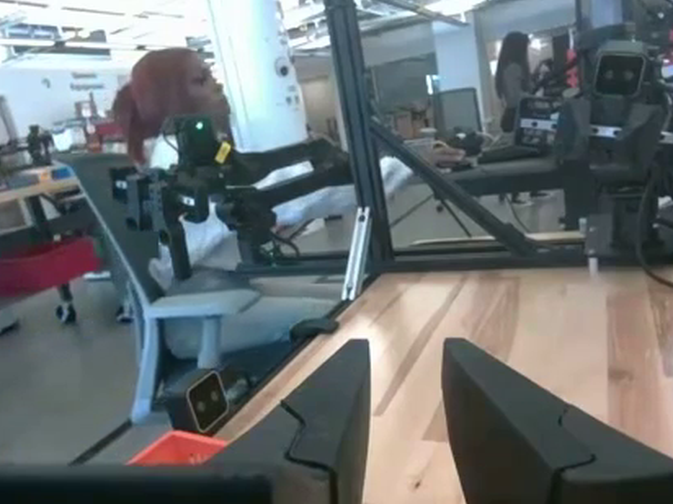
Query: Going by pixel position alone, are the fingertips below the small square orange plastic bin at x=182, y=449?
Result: no
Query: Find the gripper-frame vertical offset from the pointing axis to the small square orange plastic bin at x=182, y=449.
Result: down by 188 mm
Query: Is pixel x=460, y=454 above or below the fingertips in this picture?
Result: below
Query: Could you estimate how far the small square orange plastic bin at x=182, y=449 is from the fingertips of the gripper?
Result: 304 mm
